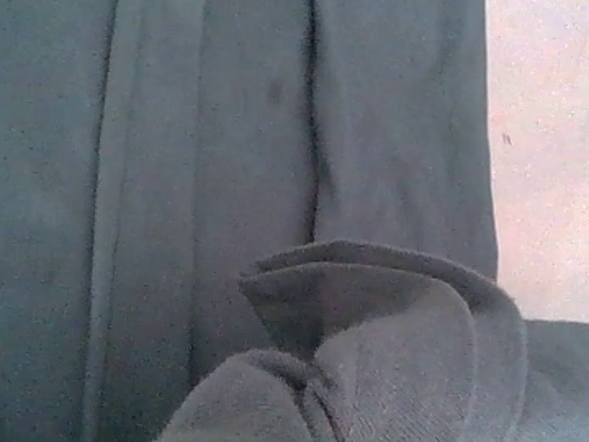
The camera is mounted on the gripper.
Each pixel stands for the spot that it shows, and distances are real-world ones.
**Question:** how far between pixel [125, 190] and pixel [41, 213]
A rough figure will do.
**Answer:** ~3 cm

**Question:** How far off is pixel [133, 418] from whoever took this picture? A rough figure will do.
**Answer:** ~23 cm

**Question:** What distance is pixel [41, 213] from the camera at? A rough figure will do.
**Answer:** ~23 cm

